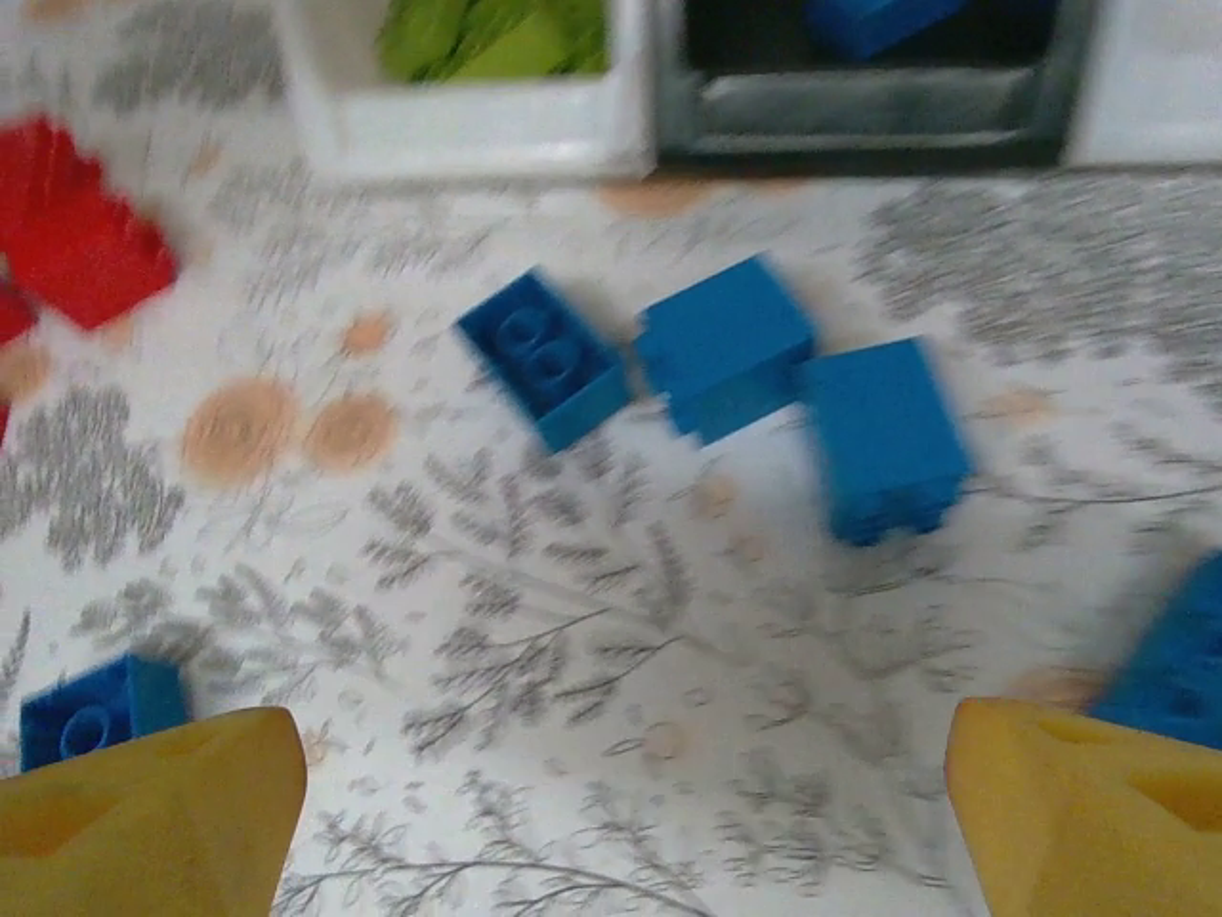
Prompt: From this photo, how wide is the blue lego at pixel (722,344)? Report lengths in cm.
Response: about 5 cm

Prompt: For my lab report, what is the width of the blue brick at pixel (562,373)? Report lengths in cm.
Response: about 3 cm

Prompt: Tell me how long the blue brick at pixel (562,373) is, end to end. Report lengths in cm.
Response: about 5 cm

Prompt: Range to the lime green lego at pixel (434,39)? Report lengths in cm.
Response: about 26 cm

